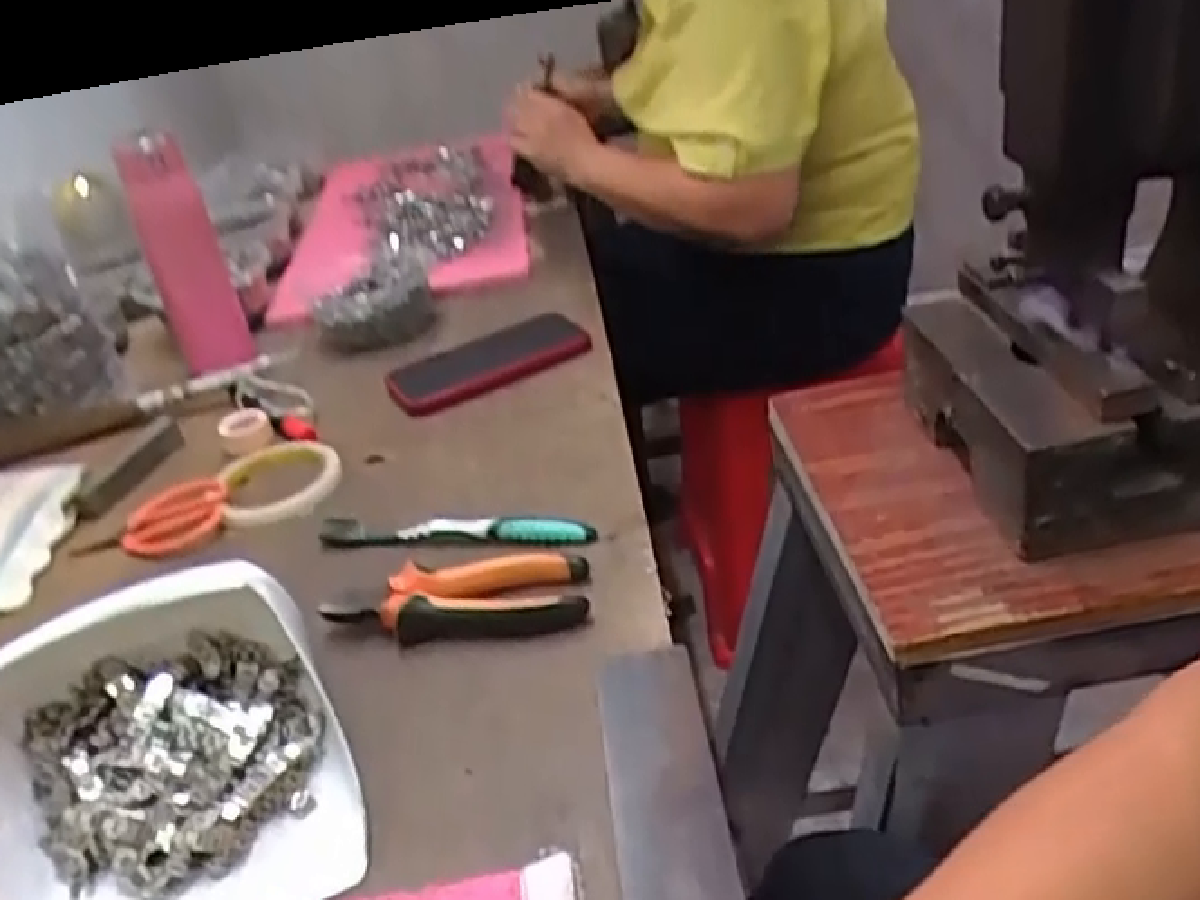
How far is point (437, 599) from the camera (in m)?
0.582
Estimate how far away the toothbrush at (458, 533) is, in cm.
66.2
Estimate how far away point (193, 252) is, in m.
0.893
